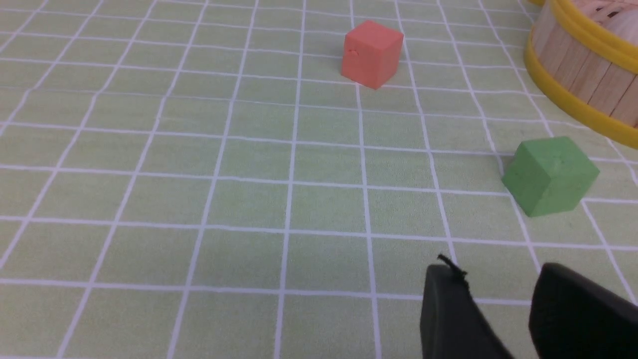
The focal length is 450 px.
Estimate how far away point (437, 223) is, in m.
0.27
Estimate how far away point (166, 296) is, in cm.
22.4
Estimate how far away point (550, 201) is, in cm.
27.6
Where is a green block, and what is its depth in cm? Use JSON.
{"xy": [550, 176], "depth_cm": 26.1}
